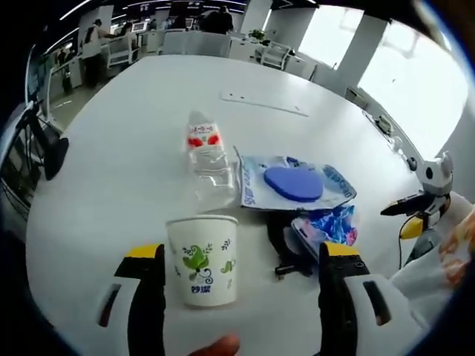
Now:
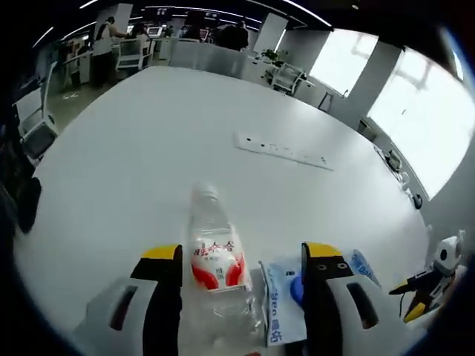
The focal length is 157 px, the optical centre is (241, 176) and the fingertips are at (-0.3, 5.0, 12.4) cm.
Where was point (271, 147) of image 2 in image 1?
[250, 98]
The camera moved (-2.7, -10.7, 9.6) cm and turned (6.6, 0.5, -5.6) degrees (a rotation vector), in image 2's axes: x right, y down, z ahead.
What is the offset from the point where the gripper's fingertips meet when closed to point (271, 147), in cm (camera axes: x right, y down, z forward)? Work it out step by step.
Match in image 1: (250, 98)
Lens distortion: too large to triangulate
Estimated depth ~ 35.1 cm
Right of the camera ~ 6.7 cm
Down from the camera ~ -6.7 cm
From the fingertips = (right, down, depth) - fingertips = (6.7, -6.7, 35.1) - (-0.3, 5.0, 12.4) = (7.0, -11.7, 22.7) cm
Between the fingers? no
